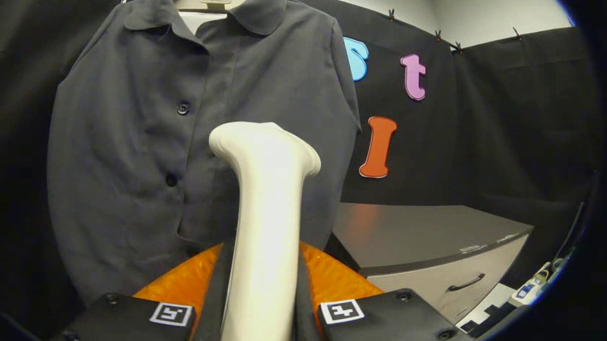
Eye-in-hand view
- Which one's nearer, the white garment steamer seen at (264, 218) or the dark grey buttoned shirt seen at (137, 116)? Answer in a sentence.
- Of the white garment steamer seen at (264, 218) and the dark grey buttoned shirt seen at (137, 116), the one in front from the camera's view is the white garment steamer.
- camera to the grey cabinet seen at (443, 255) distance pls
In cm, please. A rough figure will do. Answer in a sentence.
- In this image, the depth of the grey cabinet seen at (443, 255) is roughly 28cm.
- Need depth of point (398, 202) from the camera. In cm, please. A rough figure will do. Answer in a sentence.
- The camera sees point (398, 202) at a depth of 120cm.
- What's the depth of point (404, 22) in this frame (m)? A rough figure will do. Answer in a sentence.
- Point (404, 22) has a depth from the camera of 1.13m.
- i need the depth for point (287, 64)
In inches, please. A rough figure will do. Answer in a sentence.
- Point (287, 64) has a depth from the camera of 12in.
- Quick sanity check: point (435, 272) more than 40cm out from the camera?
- No
